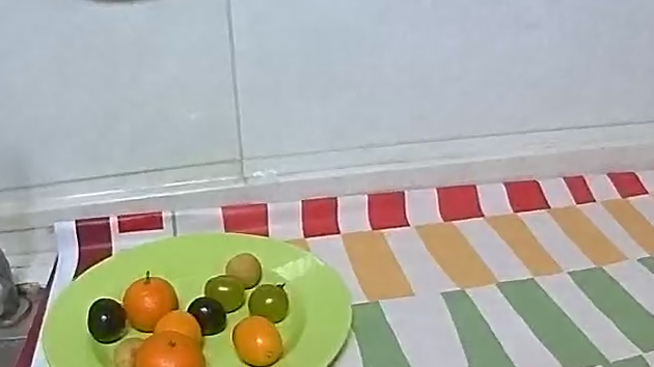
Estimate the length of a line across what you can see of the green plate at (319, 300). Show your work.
True span: about 21.8 cm
Edge pixels: (41, 341), (350, 316)
Span in pixels = sqrt((350 - 41)^2 + (341 - 316)^2) = 310 px
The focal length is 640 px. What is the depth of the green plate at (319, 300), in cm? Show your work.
Distance = focal length * true span / span in pixels = 640 * 21.8 / 310 = 45.0 cm
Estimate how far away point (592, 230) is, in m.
0.538
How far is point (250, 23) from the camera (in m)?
0.533
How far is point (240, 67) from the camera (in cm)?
55.0
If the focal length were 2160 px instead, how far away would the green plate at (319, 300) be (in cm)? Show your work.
Distance = focal length * true span / span in pixels = 2160 * 21.8 / 310 = 151.9 cm
